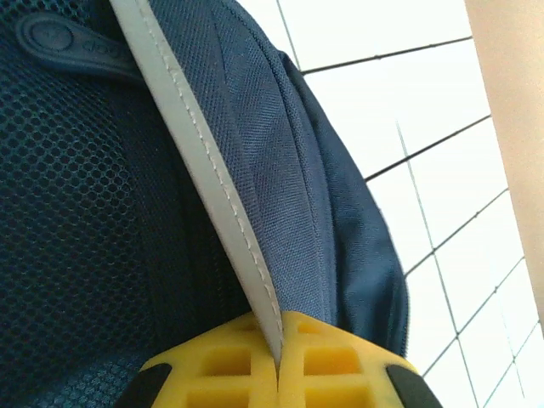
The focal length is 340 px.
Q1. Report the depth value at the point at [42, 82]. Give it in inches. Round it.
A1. 3 in

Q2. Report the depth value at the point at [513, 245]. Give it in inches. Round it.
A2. 18 in

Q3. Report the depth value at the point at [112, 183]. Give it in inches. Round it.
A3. 3 in

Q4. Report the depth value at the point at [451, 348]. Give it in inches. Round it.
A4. 14 in

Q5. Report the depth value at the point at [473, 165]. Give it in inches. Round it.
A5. 16 in

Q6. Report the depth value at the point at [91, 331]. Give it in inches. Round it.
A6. 3 in

